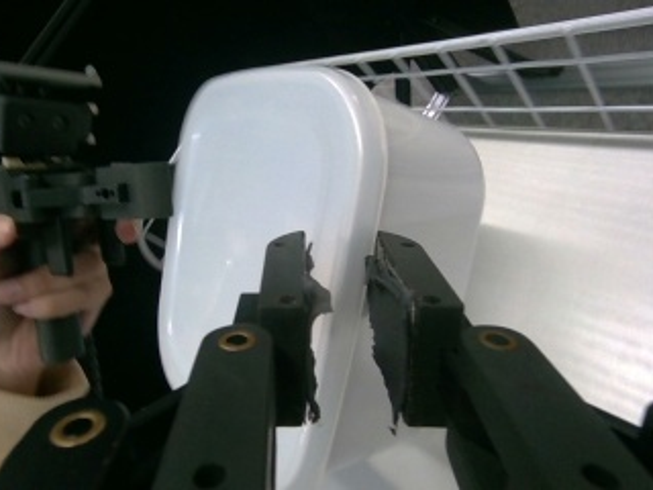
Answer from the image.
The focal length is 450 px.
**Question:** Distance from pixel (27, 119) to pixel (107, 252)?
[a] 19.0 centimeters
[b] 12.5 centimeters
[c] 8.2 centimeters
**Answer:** [c]

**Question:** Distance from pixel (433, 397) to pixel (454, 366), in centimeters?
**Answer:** 0.9 centimeters

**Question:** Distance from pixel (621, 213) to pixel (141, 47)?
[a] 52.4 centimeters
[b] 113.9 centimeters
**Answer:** [b]

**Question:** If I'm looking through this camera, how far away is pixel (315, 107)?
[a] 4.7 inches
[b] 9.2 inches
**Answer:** [a]

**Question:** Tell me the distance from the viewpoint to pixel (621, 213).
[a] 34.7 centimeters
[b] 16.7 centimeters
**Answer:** [a]

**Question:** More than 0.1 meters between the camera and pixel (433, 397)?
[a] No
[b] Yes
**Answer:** [a]

